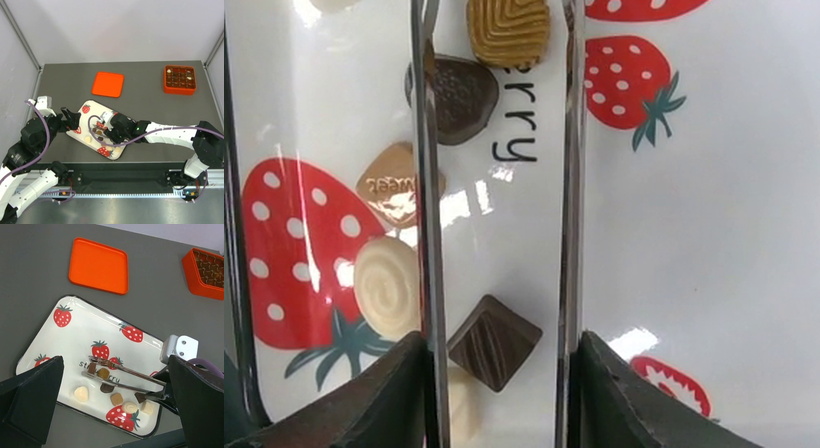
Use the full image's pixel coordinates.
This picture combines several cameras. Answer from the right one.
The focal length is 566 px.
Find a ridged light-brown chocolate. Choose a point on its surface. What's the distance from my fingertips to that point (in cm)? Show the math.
Where the fingertips would meet: pixel (501, 345), depth ≈ 14.9 cm
Ridged light-brown chocolate: pixel (508, 19), depth ≈ 18.5 cm
Ahead = object depth - fingertip depth = 18.5 - 14.9 = 3.6 cm
Right of the fingertips ≈ 0.1 cm
Down from the fingertips ≈ -10.2 cm
Distance = sqrt(ahead^2 + right^2 + down^2) = sqrt(3.6^2 + 0.1^2 + (-10.2)^2) = 10.8 cm
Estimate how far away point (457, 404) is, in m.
0.206
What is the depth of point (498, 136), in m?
0.203
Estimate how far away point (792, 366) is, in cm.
21.3
